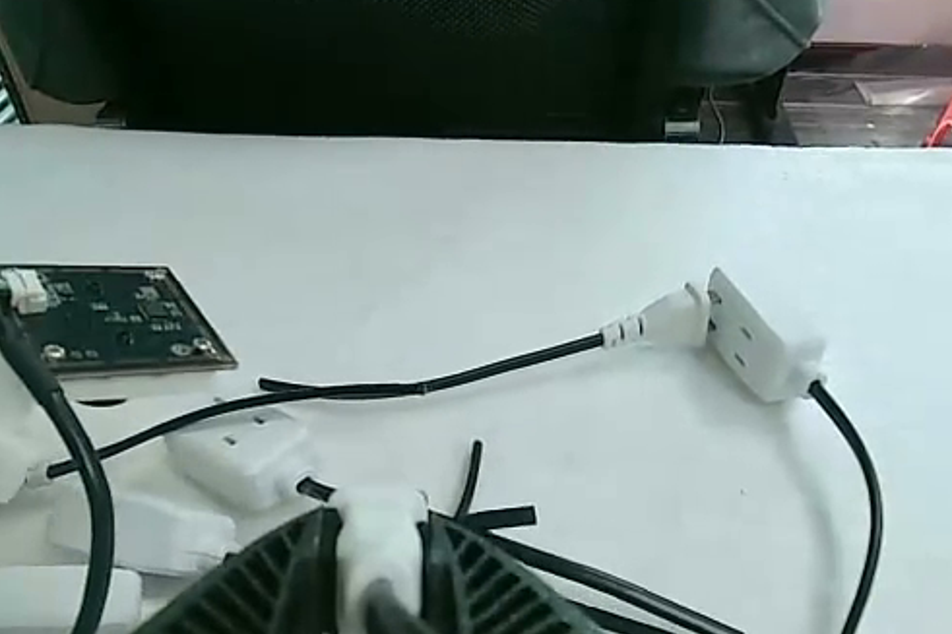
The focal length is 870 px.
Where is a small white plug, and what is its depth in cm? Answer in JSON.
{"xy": [772, 355], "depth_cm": 29.5}
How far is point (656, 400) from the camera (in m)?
0.314
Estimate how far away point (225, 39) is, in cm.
63.6
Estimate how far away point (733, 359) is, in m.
0.315
